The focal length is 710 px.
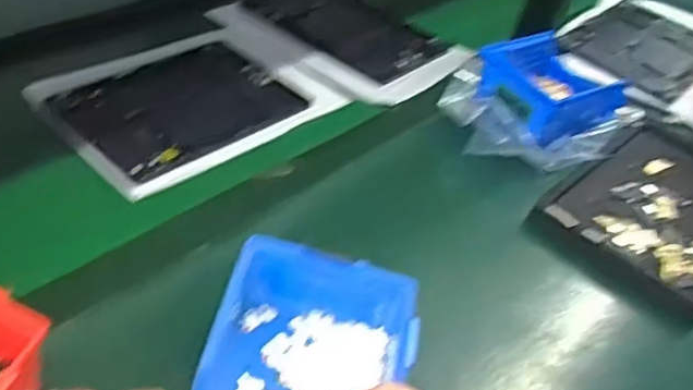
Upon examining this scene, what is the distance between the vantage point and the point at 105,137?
2.118ft

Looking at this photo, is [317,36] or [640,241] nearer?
[640,241]

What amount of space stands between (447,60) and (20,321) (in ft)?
2.027

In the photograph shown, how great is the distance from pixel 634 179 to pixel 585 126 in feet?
0.262

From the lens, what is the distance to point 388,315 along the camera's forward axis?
51.6 cm

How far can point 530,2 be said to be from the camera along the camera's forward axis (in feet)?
2.934

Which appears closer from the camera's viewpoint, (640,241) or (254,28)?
(640,241)

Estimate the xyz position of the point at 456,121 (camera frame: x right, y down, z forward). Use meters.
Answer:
(0.108, -0.075, 0.735)

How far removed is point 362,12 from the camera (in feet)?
3.123

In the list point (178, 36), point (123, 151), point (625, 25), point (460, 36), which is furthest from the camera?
point (625, 25)

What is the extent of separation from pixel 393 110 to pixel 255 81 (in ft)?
0.508

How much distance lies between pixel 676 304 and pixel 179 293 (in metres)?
0.409

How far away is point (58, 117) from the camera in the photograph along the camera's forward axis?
65.4cm

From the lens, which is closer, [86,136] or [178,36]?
[86,136]

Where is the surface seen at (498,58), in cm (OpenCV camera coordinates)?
(15.3, -14.2, 75.2)

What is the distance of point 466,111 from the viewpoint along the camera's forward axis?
730 mm

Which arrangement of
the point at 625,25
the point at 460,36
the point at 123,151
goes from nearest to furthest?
the point at 123,151 → the point at 460,36 → the point at 625,25

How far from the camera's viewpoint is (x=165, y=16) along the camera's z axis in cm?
83.2

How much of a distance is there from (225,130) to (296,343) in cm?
26.5

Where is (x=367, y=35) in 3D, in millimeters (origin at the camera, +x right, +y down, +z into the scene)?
(24, -205, 913)

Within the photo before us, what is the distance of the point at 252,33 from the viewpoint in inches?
32.99

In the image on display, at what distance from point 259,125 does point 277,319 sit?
0.248 m

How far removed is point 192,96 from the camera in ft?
2.380
